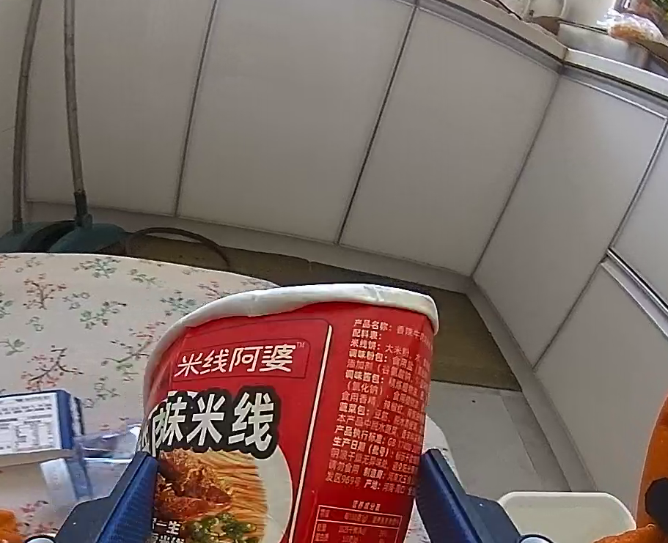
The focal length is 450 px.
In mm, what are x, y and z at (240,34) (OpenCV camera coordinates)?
(-179, -501, 838)

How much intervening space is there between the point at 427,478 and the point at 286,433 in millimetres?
36

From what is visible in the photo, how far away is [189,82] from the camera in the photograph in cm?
87.1

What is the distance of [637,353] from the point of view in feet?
2.159

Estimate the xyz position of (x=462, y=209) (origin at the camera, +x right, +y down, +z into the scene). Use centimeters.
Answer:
(33.1, -16.5, 113.5)

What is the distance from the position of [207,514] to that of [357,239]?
1.069 metres

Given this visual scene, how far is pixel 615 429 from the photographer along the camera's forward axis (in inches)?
26.03

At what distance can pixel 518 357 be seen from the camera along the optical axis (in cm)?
104.2

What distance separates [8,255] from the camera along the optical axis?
447 mm

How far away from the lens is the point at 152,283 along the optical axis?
0.469 m

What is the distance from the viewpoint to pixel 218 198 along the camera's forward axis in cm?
102.8

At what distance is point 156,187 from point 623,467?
1117 mm

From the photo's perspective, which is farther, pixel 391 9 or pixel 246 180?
pixel 246 180

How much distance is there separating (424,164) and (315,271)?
38.4 cm

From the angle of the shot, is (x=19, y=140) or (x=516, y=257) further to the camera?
(x=516, y=257)

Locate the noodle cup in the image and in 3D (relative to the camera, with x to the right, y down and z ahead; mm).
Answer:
(290, 453), at (-9, 39, 92)

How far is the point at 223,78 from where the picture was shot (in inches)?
34.71
